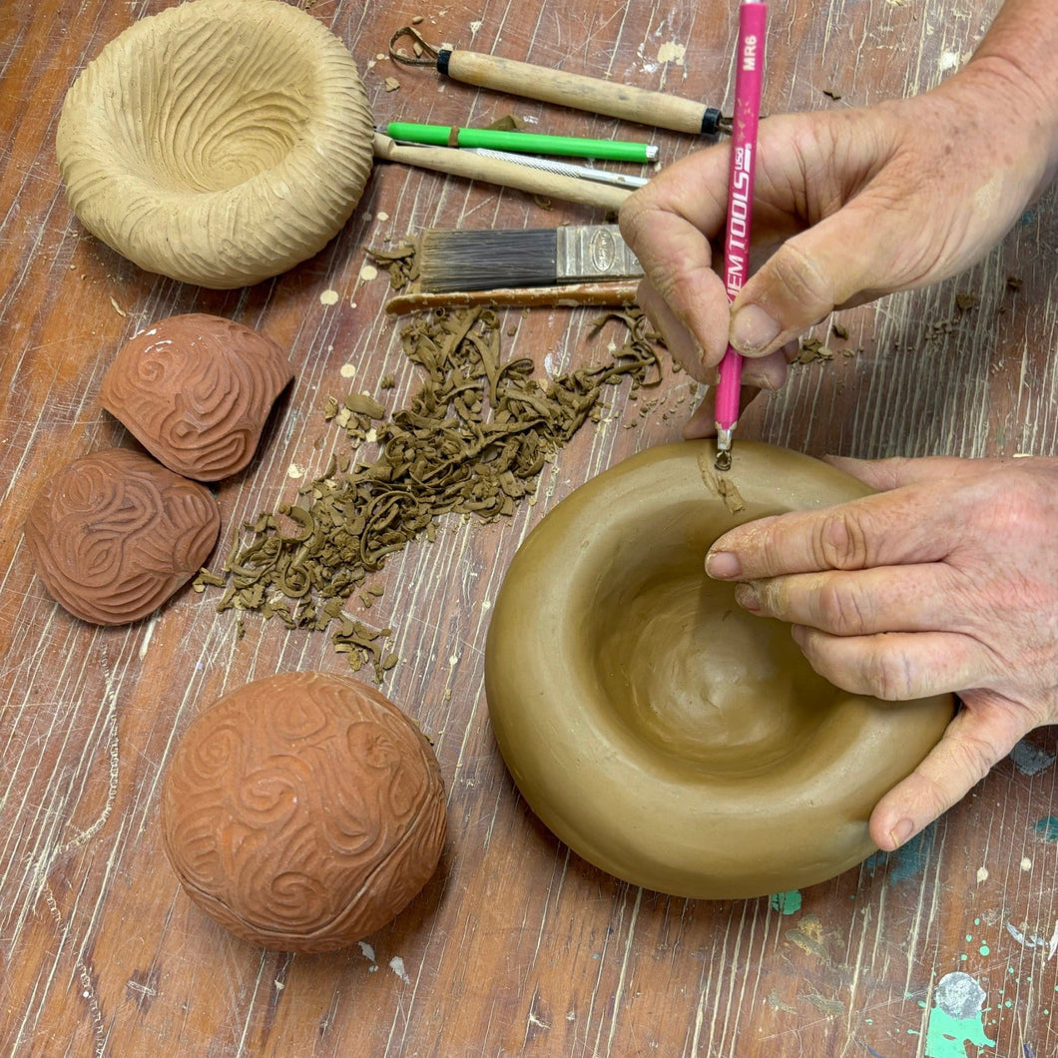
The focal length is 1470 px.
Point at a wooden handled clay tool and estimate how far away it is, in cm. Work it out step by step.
Pixel: (564, 89)
Opposite edges: (389, 48), (729, 127)
Size in the image = sqrt((729 - 389)^2 + (127 - 48)^2) = 349 px
Physical size: about 14.5 cm
Distance from the camera = focal length * physical size / size in the image = 1470 * 14.5 / 349 = 61.1 cm
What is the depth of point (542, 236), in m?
0.59
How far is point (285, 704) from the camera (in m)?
0.49
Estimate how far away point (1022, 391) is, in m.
0.58
